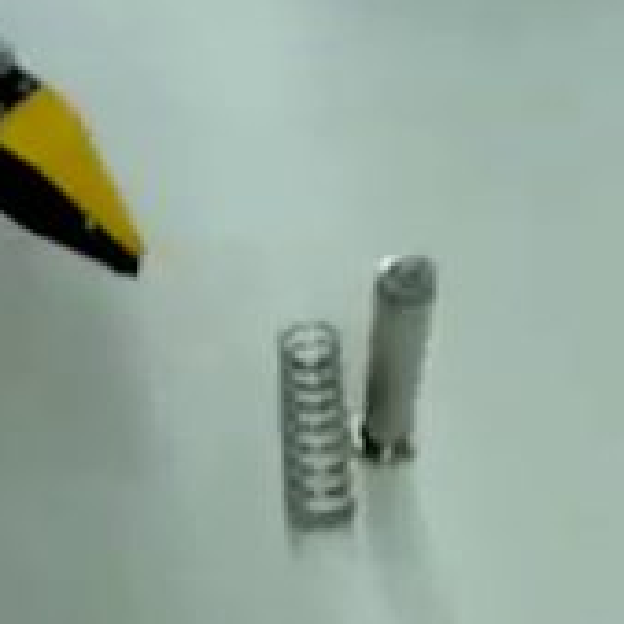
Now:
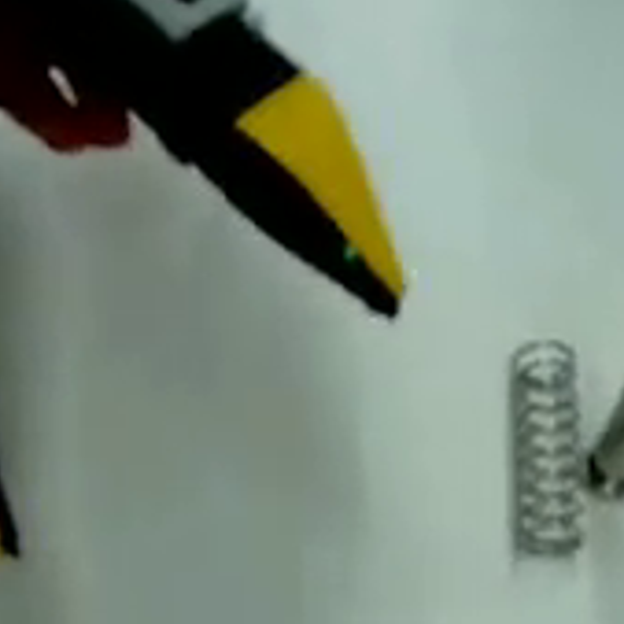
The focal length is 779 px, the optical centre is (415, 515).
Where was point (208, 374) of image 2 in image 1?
[5, 397]
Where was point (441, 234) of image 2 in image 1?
[221, 239]
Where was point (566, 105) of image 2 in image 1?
[350, 103]
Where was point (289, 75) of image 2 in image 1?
[31, 89]
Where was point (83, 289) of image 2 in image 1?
out of view
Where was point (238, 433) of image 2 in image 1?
[31, 448]
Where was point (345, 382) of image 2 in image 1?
[128, 387]
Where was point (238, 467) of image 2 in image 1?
[31, 479]
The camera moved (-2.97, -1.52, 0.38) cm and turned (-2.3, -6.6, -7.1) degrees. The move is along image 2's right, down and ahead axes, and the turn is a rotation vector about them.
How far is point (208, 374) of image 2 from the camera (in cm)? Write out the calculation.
Same point in image 1: (5, 397)
Lens distortion: too large to triangulate
Depth by eye ≈ 19.1 cm
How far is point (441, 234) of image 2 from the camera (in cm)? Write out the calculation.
Same point in image 1: (221, 239)
Lens distortion: too large to triangulate
Depth by eye ≈ 21.8 cm
